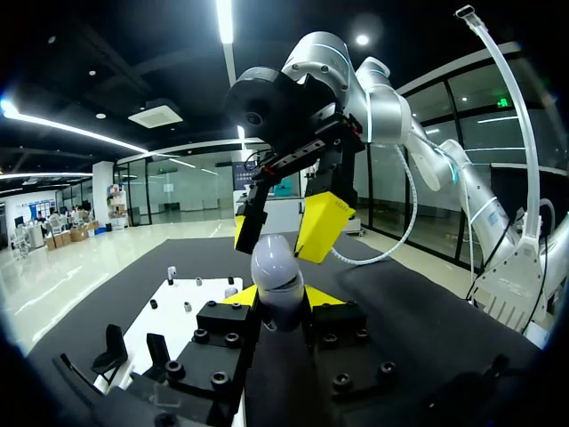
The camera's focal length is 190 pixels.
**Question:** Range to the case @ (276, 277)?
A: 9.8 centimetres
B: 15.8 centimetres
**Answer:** A: 9.8 centimetres

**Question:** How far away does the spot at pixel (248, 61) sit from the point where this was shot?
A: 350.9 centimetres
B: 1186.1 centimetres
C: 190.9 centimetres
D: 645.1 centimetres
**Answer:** C: 190.9 centimetres

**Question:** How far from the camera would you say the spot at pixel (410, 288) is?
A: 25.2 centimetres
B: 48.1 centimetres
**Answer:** A: 25.2 centimetres

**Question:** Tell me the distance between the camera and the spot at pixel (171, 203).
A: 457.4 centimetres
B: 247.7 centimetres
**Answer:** A: 457.4 centimetres

